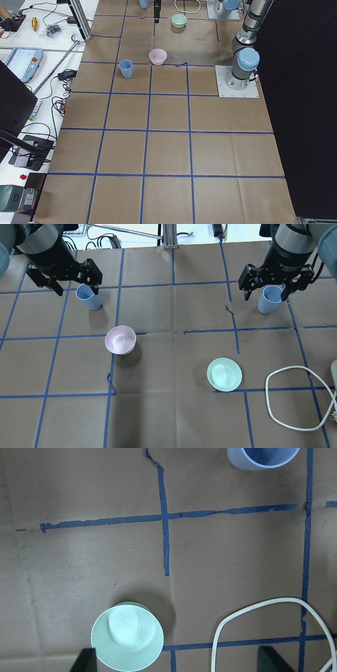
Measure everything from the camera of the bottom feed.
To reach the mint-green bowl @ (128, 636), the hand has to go left.
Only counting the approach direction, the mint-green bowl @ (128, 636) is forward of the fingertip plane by 30.4 centimeters.
